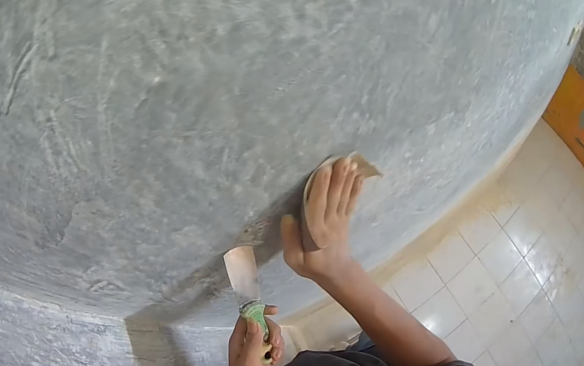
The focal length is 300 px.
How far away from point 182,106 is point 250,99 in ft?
0.144

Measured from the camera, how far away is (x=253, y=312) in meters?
0.344

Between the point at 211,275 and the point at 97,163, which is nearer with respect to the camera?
the point at 97,163

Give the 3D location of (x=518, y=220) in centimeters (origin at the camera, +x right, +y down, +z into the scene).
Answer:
(197.4, 38.0, 199.0)

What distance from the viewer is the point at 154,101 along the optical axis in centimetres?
14.1

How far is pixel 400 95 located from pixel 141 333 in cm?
49.9

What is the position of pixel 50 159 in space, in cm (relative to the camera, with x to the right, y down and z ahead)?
(-13.7, -1.0, 12.7)

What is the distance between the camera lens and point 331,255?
352 millimetres

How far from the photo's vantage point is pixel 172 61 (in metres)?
0.128

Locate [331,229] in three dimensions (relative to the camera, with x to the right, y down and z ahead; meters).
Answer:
(0.047, 0.055, 0.346)

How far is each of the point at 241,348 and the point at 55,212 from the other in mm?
278

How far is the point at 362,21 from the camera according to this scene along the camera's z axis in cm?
16.7

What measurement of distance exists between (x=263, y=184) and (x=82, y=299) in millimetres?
266

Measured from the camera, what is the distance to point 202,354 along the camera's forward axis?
0.545 meters

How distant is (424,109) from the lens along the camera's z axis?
31.0 cm

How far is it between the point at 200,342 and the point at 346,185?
20.09 inches

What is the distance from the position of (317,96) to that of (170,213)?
0.486 feet

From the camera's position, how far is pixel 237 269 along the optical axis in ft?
1.120

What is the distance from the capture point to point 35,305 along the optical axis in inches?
8.67
